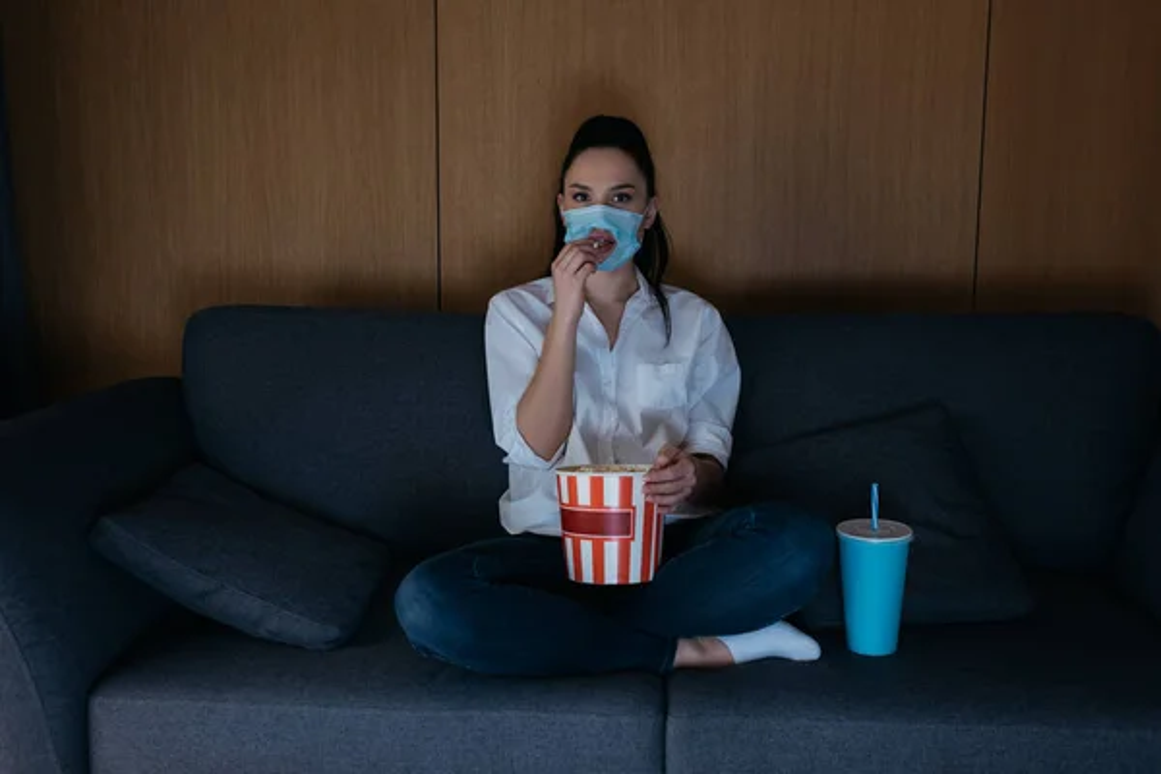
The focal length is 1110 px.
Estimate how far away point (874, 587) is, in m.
1.58
